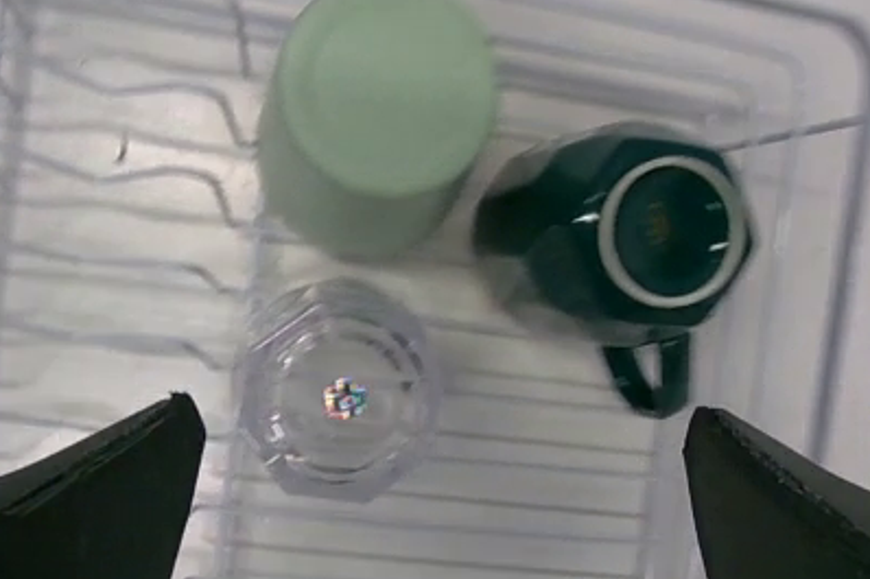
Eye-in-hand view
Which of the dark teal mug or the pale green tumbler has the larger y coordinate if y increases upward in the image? the pale green tumbler
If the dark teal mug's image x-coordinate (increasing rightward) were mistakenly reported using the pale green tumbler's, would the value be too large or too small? too small
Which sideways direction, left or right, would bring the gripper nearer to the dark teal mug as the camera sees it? right
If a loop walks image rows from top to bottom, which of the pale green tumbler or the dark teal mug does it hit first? the pale green tumbler
